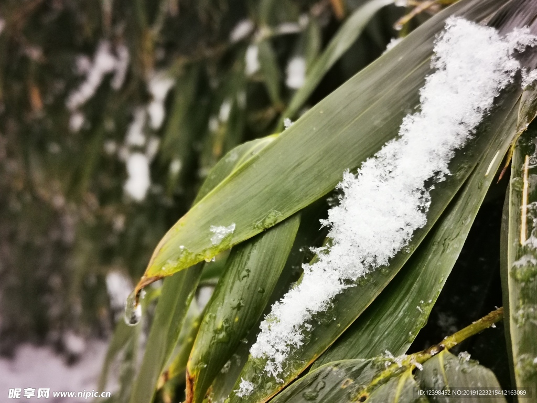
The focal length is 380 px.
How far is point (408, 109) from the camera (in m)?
0.102
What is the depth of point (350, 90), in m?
0.105
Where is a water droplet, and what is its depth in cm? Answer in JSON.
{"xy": [132, 310], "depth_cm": 10.9}
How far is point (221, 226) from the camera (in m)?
0.100
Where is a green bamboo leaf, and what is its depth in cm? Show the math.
Pixel: (425, 264)
Edge pixels: (317, 367), (517, 105)
Apparent size = √((517 - 317)² + (367 - 105)²) = 330 px
True size ≈ 8.3 cm
Depth = focal length × true size / apparent size = 380 × 8.3 / 330 = 9.6 cm
